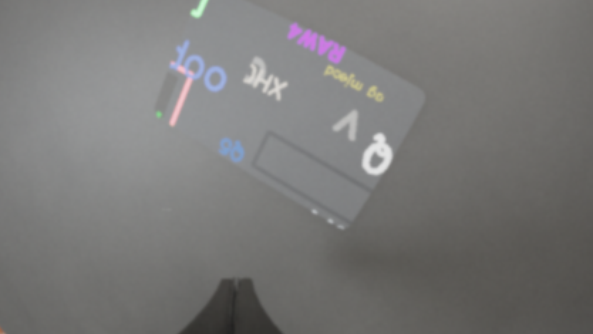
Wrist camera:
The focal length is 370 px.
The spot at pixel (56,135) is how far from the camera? approximately 15.4 cm
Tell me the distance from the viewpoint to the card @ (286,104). approximately 12.1 cm
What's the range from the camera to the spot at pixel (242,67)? approximately 12.1 cm
